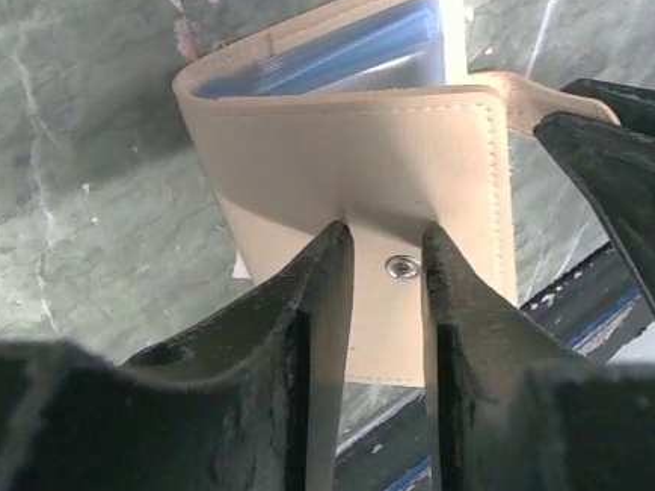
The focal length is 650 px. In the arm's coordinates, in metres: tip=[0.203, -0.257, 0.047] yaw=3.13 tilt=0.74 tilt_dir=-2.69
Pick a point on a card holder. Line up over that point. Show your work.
Card holder: at (385, 159)
Going straight down, the gripper lands at: (386, 233)
Offset right in the image: about 0.000 m
Offset up in the image: about 0.020 m
Image right, in the arm's axes = (cos(yaw), sin(yaw)) = (cos(3.13), sin(3.13)) = (-1.000, 0.012)
Image up, in the arm's axes = (-sin(yaw), cos(yaw)) = (-0.012, -1.000)
Move = offset right * image right + offset up * image up = 0.000 * (-1.000, 0.012) + 0.020 * (-0.012, -1.000) = (0.000, -0.020) m
Target = tip + move = (0.203, -0.257) + (0.000, -0.020) = (0.203, -0.277) m
Distance to move = sqrt(0.000^2 + (-0.020)^2) = 0.02000 m
Already lined up (within 0.02 m)? 0.02000 >= 0.02, so no
